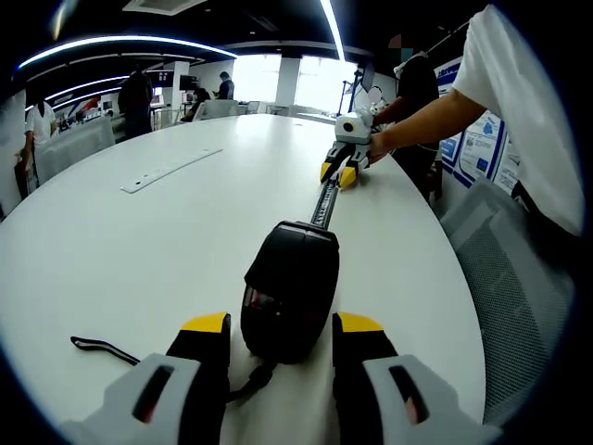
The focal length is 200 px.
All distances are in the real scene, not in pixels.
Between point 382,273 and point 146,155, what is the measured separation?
62.0 cm

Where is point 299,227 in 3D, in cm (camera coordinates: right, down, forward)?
(0.5, 0.0, 10.9)

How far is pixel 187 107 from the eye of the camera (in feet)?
10.404

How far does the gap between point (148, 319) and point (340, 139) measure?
0.462 meters

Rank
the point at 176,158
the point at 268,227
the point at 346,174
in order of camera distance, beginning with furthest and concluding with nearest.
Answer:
the point at 176,158 > the point at 346,174 > the point at 268,227

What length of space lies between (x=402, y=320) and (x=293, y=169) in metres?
0.363

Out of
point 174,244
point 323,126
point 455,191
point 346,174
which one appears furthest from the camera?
point 455,191

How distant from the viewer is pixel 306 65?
4.230 metres

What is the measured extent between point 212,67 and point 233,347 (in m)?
7.563

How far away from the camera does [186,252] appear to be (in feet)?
0.599

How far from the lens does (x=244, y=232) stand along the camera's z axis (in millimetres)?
224

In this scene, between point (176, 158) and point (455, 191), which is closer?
point (176, 158)

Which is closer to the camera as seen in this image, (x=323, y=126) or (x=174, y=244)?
(x=174, y=244)

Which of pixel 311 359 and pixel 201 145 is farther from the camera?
pixel 201 145

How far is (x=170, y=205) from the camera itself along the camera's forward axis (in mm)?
244

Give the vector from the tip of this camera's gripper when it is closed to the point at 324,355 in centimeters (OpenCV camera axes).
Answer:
(2.3, 3.8, 0.7)

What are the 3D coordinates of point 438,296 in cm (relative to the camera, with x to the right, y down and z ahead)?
(18.2, 8.5, 17.7)

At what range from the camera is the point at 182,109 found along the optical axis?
10.432ft

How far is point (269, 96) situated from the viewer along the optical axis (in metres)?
5.015

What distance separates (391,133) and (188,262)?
487 millimetres

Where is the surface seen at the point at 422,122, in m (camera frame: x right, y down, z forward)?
(0.301, -0.235, 0.319)

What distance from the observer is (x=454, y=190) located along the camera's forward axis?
1528 millimetres

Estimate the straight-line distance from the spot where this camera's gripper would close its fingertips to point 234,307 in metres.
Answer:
0.058

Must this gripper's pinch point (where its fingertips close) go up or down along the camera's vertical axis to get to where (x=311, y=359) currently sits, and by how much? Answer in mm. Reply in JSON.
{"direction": "down", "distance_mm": 39}

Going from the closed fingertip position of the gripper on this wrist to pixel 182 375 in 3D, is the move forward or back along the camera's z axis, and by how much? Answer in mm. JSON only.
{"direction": "back", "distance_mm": 69}

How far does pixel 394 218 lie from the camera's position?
0.312 meters

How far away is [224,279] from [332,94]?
5.832 meters
